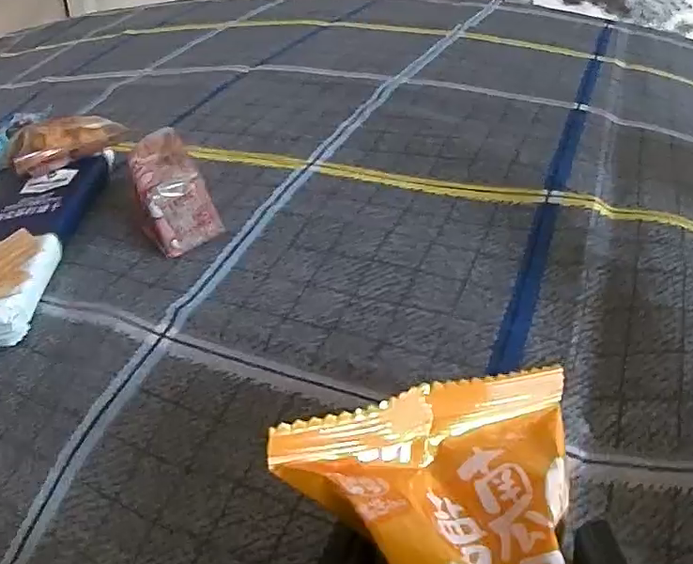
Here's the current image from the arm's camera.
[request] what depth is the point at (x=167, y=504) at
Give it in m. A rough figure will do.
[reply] 0.14 metres
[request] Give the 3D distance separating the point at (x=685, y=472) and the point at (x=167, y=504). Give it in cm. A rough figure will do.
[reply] 13 centimetres
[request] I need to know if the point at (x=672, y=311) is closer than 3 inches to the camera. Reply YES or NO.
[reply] NO
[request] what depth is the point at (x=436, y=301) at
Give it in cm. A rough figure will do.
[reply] 18 centimetres
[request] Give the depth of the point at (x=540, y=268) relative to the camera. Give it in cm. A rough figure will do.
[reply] 19 centimetres
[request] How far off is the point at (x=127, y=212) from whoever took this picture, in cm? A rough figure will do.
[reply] 25 centimetres
